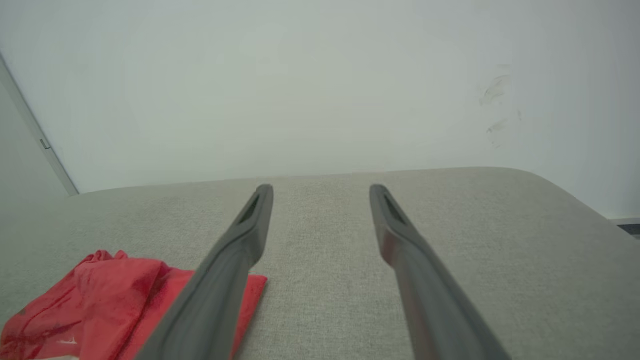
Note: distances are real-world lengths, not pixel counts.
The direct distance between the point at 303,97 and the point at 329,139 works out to 13 centimeters.
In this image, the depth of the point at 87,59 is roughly 69 centimeters.
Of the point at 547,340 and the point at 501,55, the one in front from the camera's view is the point at 547,340.
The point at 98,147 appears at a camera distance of 82 centimeters.
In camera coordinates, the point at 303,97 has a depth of 65 centimeters.
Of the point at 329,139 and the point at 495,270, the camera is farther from the point at 329,139.
